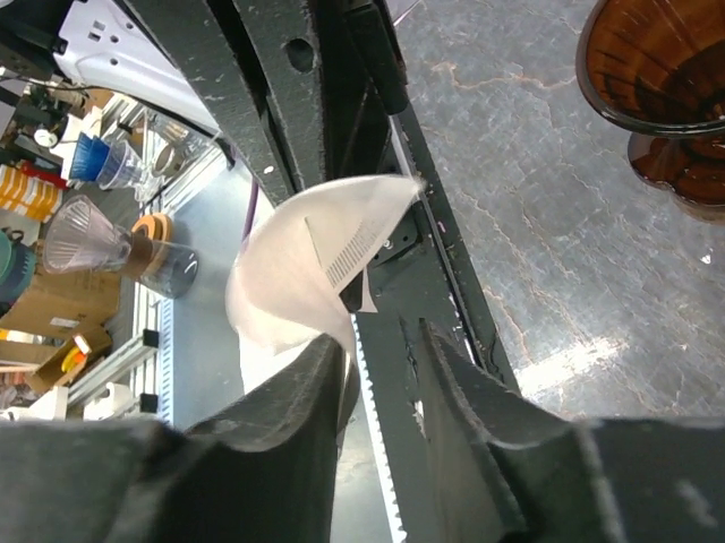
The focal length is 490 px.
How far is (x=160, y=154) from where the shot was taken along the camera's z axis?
96.1cm

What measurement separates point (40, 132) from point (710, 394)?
144.7 cm

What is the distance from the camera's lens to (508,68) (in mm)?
510

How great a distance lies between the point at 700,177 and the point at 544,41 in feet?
1.058

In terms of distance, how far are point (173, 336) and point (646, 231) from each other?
0.671 meters

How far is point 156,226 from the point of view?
2.805ft

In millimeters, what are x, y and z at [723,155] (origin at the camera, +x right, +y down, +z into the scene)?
(175, -56, 226)

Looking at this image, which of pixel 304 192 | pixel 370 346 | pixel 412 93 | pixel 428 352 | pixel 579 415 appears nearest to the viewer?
pixel 428 352

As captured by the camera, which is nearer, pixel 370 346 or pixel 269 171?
pixel 269 171

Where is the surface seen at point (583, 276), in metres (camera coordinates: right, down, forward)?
(0.181, 0.004, 0.390)

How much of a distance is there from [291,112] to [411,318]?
0.366m

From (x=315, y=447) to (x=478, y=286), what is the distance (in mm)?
392

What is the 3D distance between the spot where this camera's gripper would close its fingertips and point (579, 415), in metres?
0.280

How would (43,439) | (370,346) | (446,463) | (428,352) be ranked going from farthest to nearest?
(370,346) > (428,352) > (446,463) > (43,439)

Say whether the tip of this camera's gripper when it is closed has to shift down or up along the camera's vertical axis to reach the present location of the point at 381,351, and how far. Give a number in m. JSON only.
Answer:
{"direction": "down", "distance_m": 0.063}

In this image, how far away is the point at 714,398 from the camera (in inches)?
12.14

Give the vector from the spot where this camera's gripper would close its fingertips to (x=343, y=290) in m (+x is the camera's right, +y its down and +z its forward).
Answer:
(-0.011, -0.012, 0.004)

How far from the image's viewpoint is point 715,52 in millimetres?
223

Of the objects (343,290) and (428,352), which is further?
(343,290)

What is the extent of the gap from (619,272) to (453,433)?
1.168 ft

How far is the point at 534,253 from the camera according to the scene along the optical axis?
425 mm

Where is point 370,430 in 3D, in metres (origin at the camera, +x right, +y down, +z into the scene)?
(0.009, 0.156, 0.477)

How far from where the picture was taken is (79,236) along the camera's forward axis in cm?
69.3

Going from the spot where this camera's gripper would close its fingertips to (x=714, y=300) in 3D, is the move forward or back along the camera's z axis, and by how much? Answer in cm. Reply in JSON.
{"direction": "forward", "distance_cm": 17.6}

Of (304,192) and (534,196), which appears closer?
(304,192)

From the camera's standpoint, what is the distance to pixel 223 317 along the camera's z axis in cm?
70.7

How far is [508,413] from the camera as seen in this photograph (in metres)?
0.076
